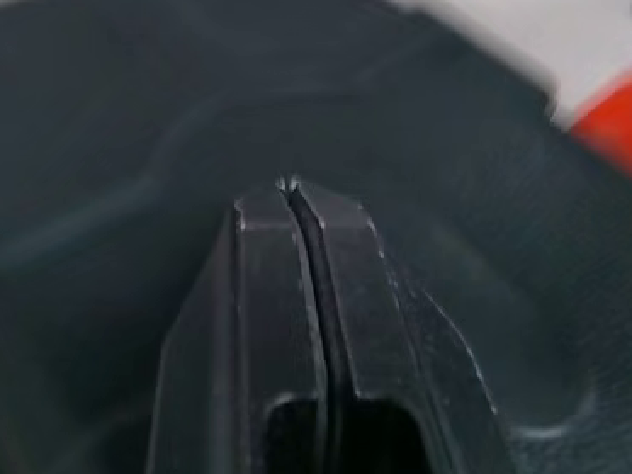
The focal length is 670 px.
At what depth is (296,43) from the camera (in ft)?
0.48

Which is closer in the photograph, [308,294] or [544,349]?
[308,294]

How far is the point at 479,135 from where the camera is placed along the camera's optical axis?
136mm

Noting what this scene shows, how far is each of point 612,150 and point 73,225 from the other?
10.8 cm

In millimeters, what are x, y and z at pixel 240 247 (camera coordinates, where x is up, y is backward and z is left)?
(-1, -72, 8)

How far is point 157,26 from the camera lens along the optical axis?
0.14 m

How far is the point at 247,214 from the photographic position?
7.9cm

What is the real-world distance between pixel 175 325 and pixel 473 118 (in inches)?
3.54

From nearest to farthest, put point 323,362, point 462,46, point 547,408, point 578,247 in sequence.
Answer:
point 323,362, point 547,408, point 578,247, point 462,46

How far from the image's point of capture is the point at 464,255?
0.12 m

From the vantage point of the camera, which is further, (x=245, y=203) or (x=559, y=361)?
(x=559, y=361)

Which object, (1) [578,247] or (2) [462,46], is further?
(2) [462,46]

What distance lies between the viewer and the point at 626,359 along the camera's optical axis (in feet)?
0.35

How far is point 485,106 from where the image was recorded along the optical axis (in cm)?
14.3

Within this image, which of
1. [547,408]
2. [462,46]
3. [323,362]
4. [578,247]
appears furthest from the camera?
[462,46]

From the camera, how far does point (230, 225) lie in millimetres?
79

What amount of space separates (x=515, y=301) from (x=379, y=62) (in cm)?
6.2

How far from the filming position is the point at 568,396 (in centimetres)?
10.2

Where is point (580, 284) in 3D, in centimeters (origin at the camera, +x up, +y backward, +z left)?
(-0.7, -11.6, -4.3)

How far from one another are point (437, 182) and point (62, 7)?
9.3cm

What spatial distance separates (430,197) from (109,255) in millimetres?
57

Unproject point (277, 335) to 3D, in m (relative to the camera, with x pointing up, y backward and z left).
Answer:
(-0.009, -0.064, 0.004)
